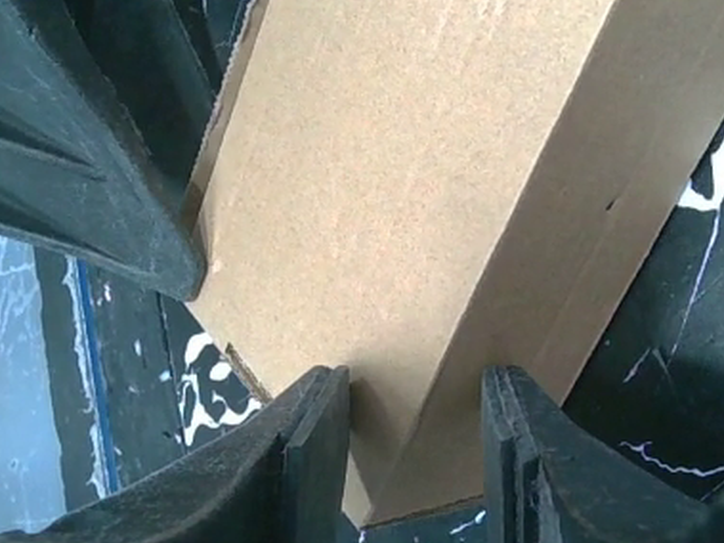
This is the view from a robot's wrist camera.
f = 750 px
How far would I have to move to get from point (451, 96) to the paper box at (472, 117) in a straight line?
7 millimeters

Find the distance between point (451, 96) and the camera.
138 millimeters

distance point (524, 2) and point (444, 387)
69 millimeters

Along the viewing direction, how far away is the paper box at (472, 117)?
134 millimeters

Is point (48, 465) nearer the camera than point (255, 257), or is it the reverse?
Point (255, 257)

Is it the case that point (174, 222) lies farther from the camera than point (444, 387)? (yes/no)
Yes

